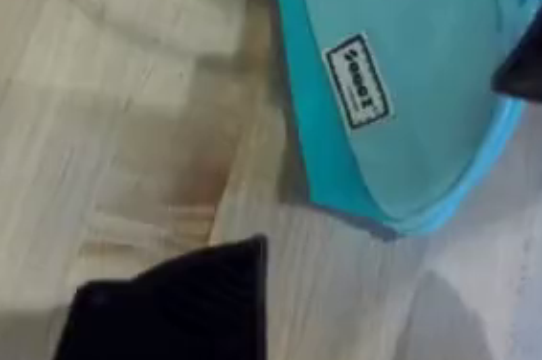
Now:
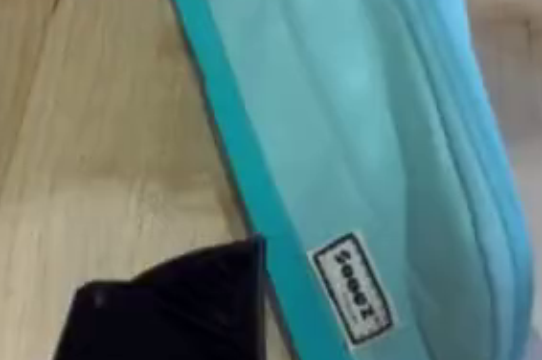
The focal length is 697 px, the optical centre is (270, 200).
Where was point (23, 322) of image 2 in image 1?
[80, 45]
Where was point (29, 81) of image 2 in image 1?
out of view
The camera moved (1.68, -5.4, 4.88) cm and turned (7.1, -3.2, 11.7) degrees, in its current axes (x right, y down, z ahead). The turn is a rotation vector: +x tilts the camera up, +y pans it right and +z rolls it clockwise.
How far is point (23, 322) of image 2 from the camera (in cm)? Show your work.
In image 1: (80, 45)
Lens distortion: small
With the camera's turn undone = (80, 45) rotated by (-7.1, 3.2, -11.7) degrees = (106, 171)
Shift in y = 171 - 322 = -151 px
Pixels from centre = 171 - 200 = -29 px
Depth = (focal length * move down - pixels from centre * move ahead) / shift = (697 * (-5.4) - (-29) * 4.88) / (-151) = (-3763.8 - (-141.52)) / (-151) = -3622.28 / (-151) = 24.0 cm
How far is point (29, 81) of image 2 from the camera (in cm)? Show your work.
In image 1: out of view, so can't triangulate
Depth: about 27.5 cm
